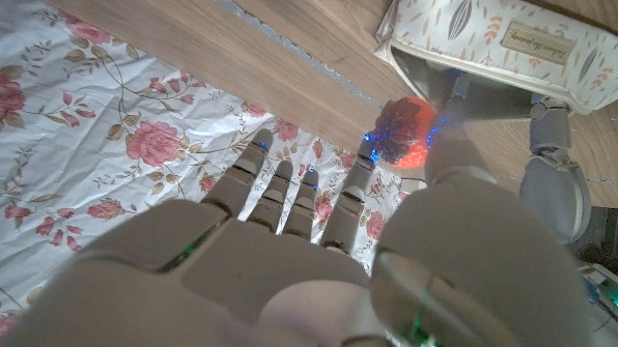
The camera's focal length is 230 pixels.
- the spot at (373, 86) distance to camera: 31.7 centimeters
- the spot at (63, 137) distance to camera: 38.5 centimeters
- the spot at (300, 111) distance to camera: 48.0 centimeters
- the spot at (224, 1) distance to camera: 25.0 centimeters
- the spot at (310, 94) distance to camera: 39.7 centimeters
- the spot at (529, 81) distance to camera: 17.7 centimeters
